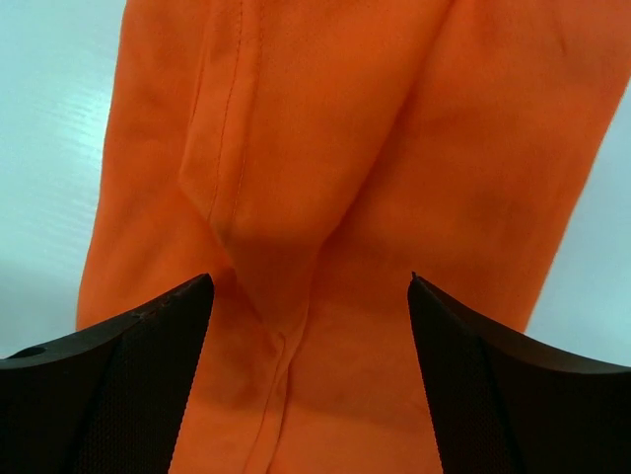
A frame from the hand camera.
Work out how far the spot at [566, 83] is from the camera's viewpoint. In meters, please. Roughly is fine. 0.16 m
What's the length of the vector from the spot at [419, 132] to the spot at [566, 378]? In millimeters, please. 123 mm
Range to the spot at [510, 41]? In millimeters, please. 153 mm
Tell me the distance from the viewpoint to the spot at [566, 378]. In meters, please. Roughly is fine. 0.05 m
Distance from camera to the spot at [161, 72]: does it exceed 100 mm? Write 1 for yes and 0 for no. 1
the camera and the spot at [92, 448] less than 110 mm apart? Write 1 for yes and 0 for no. 1
